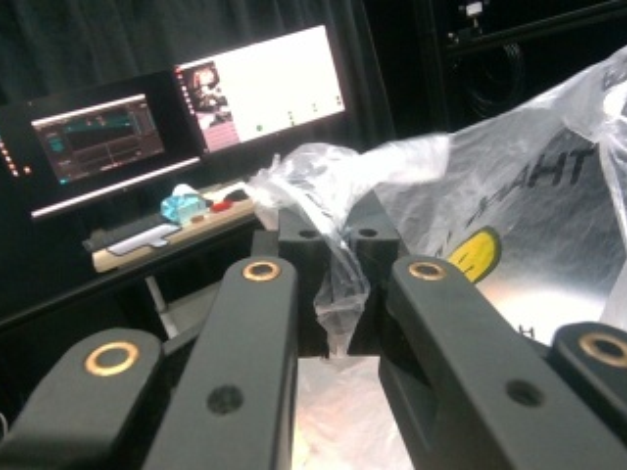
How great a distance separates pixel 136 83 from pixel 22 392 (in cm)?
129.8

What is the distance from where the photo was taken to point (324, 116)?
1.684 m

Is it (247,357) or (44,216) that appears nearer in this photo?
(247,357)

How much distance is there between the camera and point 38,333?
5.209 feet

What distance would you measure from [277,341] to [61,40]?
201.4 cm

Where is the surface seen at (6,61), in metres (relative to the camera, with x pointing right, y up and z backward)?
(-1.161, 0.656, -1.556)

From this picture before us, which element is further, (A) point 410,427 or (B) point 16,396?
(B) point 16,396

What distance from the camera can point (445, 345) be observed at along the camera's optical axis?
6.2cm

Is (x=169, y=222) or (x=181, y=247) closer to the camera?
(x=181, y=247)

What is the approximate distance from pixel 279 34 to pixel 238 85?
0.244 meters

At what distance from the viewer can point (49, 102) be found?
1.324m

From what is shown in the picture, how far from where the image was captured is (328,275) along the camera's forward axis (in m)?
0.095

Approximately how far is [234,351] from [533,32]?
1.353m

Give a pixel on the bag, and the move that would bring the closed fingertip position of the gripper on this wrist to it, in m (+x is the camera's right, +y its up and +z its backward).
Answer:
[337, 284], offset (0.005, -0.015, 0.013)

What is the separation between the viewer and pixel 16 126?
128.3 centimetres

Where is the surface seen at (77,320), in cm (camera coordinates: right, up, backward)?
(-90.4, -32.6, -158.6)

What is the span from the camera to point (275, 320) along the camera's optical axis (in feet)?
0.219

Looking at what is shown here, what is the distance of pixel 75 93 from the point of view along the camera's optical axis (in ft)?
4.457
